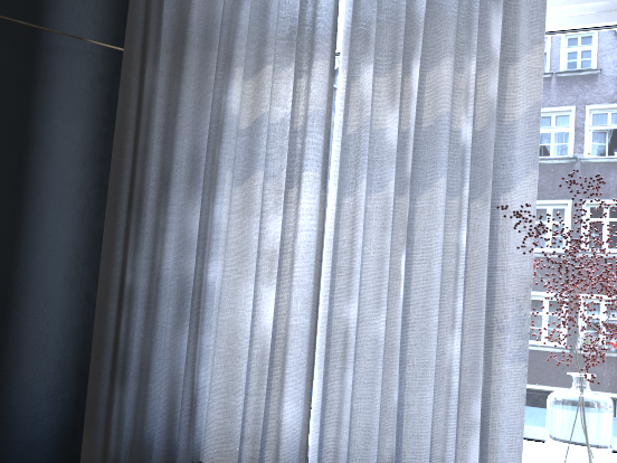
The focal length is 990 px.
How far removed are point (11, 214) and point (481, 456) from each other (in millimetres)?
1823

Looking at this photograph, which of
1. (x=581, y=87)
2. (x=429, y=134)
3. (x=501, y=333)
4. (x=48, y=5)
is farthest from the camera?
(x=48, y=5)

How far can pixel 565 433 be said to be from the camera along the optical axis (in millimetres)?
2621

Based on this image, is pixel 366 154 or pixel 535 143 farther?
pixel 366 154

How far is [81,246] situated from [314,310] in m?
1.15

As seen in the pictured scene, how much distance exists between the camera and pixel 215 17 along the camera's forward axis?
3.38m

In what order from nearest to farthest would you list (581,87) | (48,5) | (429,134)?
(429,134), (581,87), (48,5)

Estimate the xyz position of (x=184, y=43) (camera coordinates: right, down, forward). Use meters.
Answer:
(-0.43, -0.66, 3.46)

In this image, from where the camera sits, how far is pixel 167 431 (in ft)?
10.7

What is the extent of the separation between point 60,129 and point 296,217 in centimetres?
107

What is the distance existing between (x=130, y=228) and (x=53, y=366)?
23.0 inches

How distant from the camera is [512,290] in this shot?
2.58 m

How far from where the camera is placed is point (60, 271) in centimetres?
362

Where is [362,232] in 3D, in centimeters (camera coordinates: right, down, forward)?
(16, 0, 290)

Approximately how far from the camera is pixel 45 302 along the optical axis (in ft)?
11.7

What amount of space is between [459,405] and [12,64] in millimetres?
1935

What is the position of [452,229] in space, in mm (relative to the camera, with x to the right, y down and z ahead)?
(389, -5, 2667)

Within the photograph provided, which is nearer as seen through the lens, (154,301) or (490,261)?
(490,261)

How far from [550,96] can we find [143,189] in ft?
4.72

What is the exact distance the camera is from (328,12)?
3105 mm

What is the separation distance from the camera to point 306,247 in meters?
3.05

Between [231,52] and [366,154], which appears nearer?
[366,154]

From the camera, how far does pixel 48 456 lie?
3608 mm
